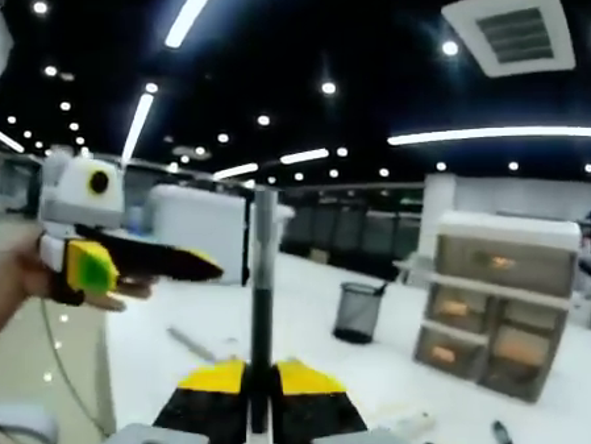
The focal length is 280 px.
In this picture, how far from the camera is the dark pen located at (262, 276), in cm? 10.6 centimetres.
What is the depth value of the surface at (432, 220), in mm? 5052 millimetres.
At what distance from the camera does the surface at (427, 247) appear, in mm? 5038 millimetres.
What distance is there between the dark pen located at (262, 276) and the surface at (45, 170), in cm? 24.5 centimetres.
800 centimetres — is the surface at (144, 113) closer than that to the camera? Yes.
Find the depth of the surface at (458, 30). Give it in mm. 1380 millimetres.
